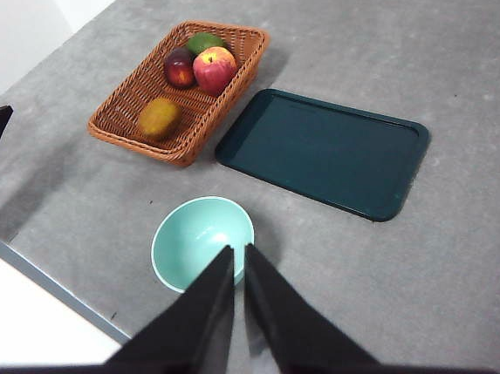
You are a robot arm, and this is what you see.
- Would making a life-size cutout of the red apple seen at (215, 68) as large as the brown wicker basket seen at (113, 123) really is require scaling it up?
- Yes.
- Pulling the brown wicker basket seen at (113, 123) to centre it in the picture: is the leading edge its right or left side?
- Right.
